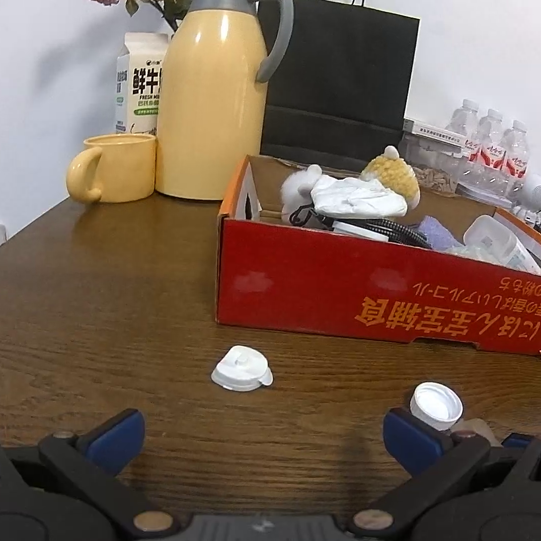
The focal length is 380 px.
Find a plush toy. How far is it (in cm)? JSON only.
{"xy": [390, 176], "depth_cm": 31.9}
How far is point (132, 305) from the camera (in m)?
0.246
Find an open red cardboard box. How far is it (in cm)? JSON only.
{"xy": [393, 290], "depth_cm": 21.6}
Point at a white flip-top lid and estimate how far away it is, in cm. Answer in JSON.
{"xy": [242, 369], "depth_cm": 19.2}
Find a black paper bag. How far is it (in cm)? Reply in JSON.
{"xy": [340, 78], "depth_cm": 48.4}
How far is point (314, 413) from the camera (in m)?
0.185
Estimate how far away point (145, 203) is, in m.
0.424
